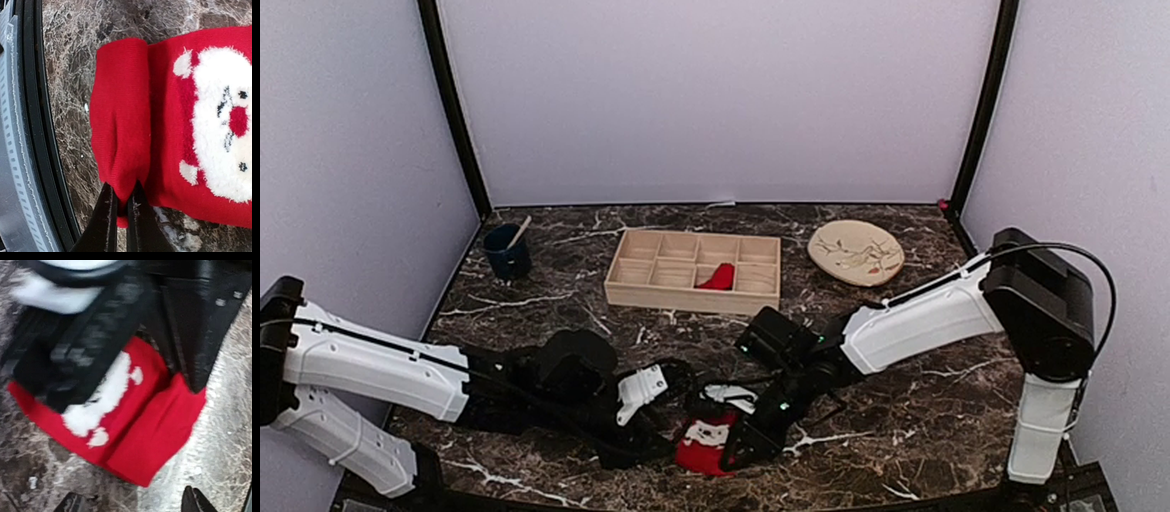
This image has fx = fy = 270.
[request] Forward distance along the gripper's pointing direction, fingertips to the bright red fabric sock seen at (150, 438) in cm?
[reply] 5.2 centimetres
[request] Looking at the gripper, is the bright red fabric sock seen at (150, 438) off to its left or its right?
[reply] right
